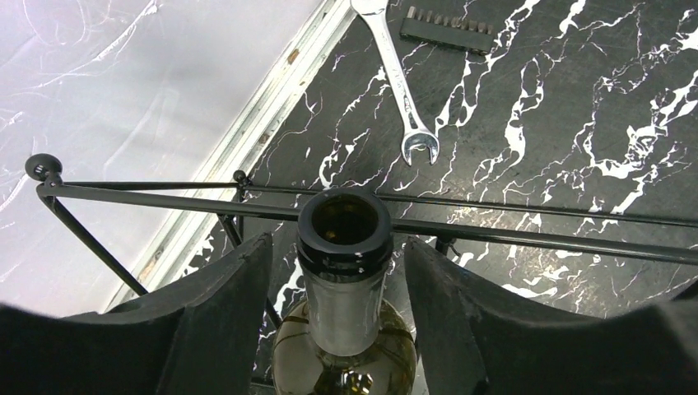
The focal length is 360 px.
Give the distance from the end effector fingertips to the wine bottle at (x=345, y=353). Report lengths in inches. Around 1.7 inches to the wine bottle at (x=345, y=353).
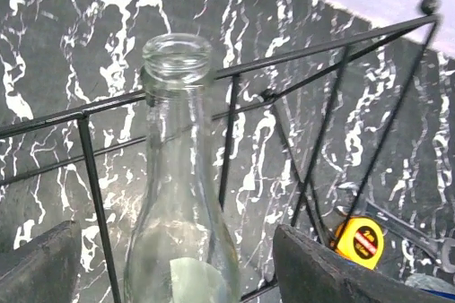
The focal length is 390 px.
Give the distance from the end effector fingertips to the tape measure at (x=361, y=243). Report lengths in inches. Around 14.6 inches to the tape measure at (x=361, y=243).
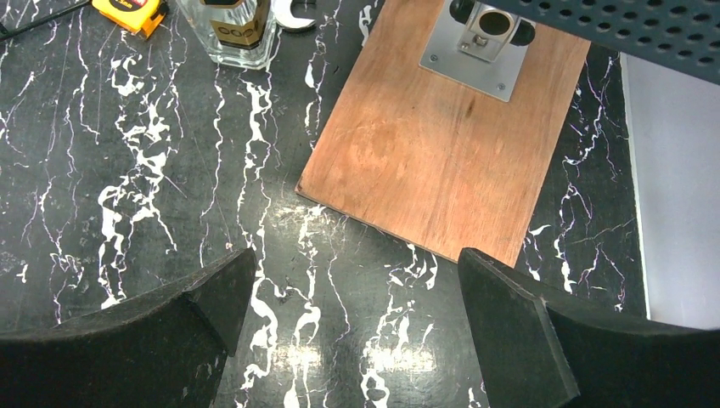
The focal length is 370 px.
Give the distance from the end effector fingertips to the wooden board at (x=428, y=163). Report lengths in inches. Around 9.0 inches to the wooden board at (x=428, y=163).
